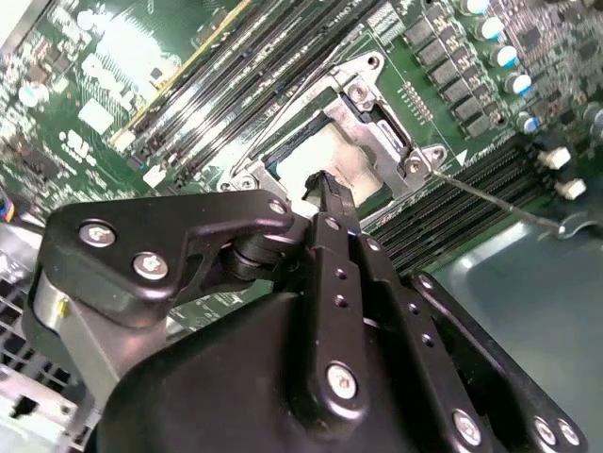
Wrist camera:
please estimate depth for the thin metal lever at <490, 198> Roughly 199 mm.
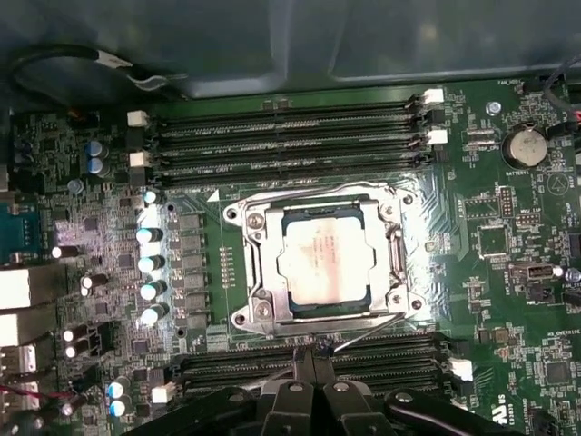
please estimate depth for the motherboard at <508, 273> Roughly 196 mm.
